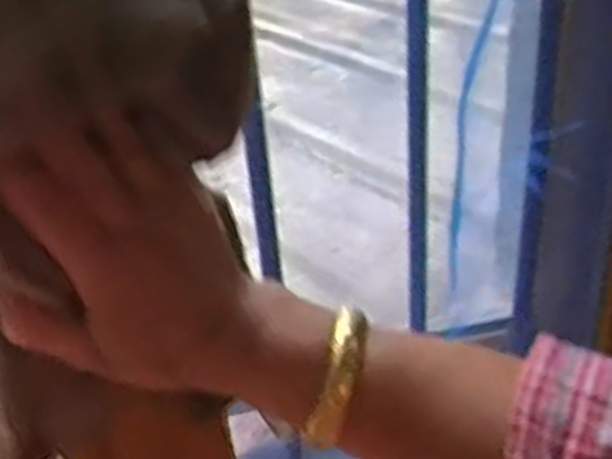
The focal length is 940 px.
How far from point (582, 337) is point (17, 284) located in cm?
57.4

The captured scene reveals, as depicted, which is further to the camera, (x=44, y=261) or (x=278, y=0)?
(x=278, y=0)

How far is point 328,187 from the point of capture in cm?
129.1

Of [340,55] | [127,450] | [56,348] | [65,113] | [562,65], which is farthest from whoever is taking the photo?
[340,55]

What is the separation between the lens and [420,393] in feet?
1.30

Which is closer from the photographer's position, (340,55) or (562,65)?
(562,65)

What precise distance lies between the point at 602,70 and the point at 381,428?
1.344 ft

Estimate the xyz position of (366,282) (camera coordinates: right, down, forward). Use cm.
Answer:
(6.8, 6.1, 109.7)

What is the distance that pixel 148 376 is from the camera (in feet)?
1.27

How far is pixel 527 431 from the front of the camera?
377 millimetres

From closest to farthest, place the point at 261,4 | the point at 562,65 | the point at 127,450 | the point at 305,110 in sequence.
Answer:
the point at 127,450
the point at 562,65
the point at 305,110
the point at 261,4

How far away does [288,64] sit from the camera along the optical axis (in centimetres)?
159.8

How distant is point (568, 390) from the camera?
1.277 feet

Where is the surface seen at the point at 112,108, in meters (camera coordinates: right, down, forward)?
(-0.072, -0.045, 0.346)

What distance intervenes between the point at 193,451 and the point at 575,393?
0.21m

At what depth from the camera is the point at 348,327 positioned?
16.09 inches

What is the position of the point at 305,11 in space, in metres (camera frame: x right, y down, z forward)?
(-0.004, -0.409, 1.794)

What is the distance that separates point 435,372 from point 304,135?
3.341ft

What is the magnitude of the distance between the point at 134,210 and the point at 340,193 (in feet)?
3.05

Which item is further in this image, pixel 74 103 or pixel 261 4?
pixel 261 4

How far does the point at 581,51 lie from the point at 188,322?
0.44 meters

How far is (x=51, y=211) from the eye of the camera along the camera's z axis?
0.34 metres

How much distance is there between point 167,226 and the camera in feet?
1.22
